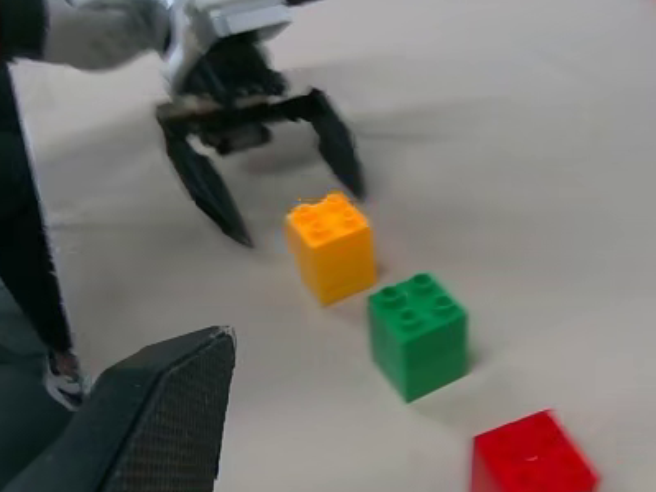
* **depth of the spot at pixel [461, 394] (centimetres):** 26.0
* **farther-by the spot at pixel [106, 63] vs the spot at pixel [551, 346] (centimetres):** 11.1
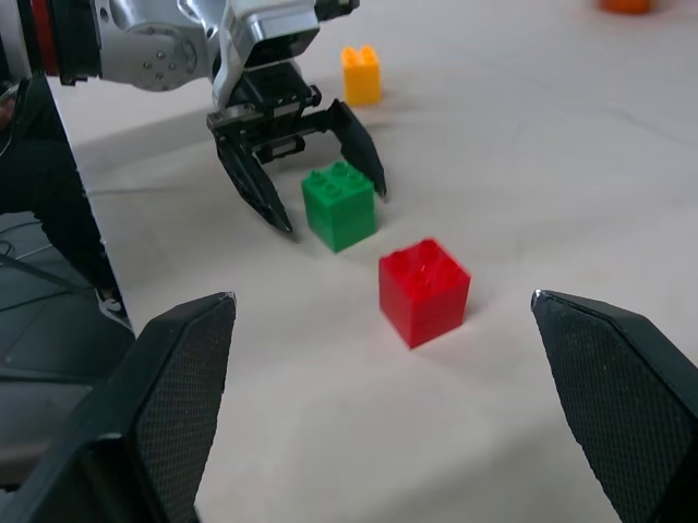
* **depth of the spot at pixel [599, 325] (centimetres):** 7.6
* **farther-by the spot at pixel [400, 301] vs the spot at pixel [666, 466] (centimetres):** 13.2
